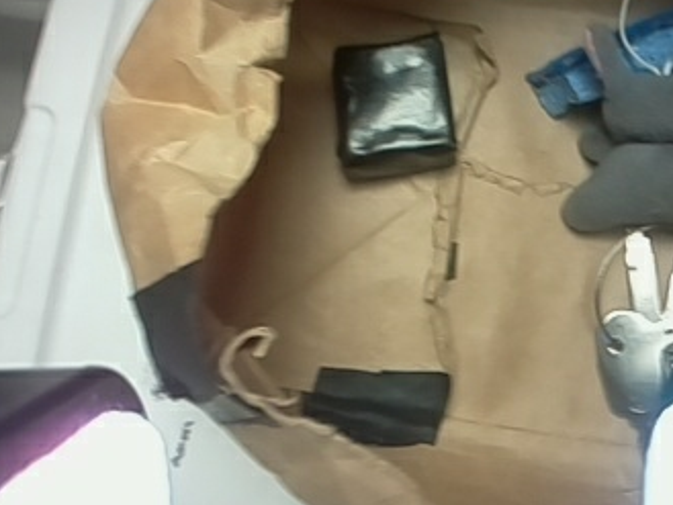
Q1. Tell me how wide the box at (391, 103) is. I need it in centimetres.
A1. 4.1 centimetres.

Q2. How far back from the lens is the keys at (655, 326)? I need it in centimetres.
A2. 24.5 centimetres.

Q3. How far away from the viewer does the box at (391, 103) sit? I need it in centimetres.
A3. 23.8 centimetres.

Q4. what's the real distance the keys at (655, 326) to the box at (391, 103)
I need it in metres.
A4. 0.126 metres.

